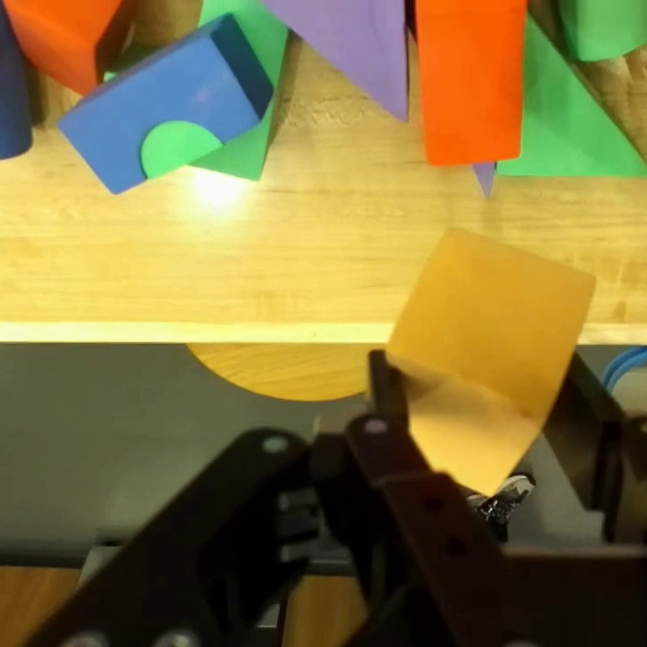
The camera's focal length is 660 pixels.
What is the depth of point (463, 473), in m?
0.179
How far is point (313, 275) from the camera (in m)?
0.407
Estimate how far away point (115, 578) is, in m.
0.086
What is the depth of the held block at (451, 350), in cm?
14.3
